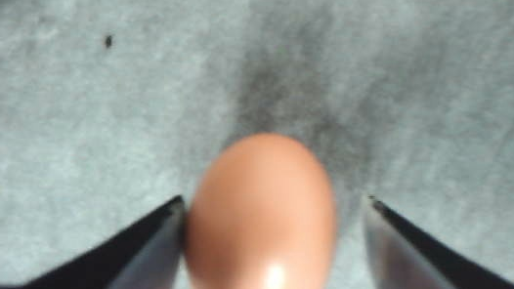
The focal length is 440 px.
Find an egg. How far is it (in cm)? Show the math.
Location: (261, 232)
Endpoints: (185, 233), (335, 241)
Size in the image = sqrt((335 - 185)^2 + (241 - 233)^2) = 150 px
Actual size ≈ 4.0 cm
Depth = focal length * actual size / size in the image = 440 * 4.0 / 150 = 11.7 cm
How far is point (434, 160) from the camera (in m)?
0.14
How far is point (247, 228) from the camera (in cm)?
10.9
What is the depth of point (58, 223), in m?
0.16
